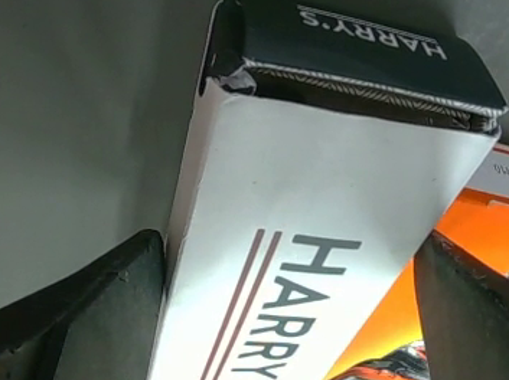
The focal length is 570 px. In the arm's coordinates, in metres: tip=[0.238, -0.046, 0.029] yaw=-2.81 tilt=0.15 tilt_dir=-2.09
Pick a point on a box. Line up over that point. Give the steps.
Box: pixel (341, 128)
Where the gripper would land: (286, 241)
Error right in the image ≈ 0.010 m
Error up in the image ≈ 0.050 m
Image right, in the arm's axes = (cos(yaw), sin(yaw)) = (cos(-2.81), sin(-2.81)) = (-0.946, -0.326)
Image up, in the arm's axes = (-sin(yaw), cos(yaw)) = (0.326, -0.946)
Move = error right · image right + error up · image up = 0.010 · (-0.946, -0.326) + 0.050 · (0.326, -0.946) = (0.007, -0.051) m
Target = tip + move = (0.238, -0.046) + (0.007, -0.051) = (0.245, -0.097) m
Distance to move = √(0.007² + (-0.051)²) = 0.051 m
Lined up already (within 0.02 m)? 0.051 ≥ 0.02, so no
